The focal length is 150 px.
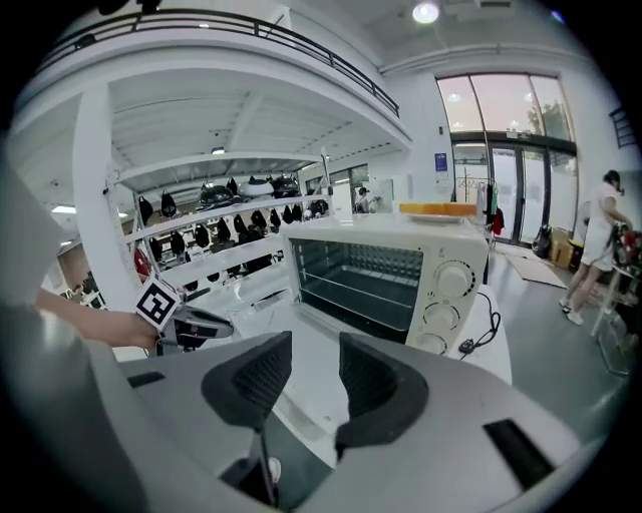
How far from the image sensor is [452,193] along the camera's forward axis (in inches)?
110.37

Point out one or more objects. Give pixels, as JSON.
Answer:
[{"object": "person", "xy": [602, 241]}]

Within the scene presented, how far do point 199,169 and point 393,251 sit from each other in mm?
1566

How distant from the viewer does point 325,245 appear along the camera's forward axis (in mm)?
498

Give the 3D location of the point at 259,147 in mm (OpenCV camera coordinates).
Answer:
(-1296, -2419, 2723)

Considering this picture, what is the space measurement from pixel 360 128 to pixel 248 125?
6.761 feet

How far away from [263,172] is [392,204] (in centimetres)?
341.9

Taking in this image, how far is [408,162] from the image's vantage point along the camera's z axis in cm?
330.6

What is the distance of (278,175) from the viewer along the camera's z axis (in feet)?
6.20

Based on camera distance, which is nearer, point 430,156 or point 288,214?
point 288,214

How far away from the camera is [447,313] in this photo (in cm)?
16.2

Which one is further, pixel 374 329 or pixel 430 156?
pixel 430 156

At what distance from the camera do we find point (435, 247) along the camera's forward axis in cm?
16.2

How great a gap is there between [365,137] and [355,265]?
3.97 meters

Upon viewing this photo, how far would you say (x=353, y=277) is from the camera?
20.38 inches

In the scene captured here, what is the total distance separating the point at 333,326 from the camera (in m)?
0.38

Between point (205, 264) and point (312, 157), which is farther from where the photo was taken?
point (312, 157)

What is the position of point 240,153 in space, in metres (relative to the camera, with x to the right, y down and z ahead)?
(-0.633, -0.847, 0.990)
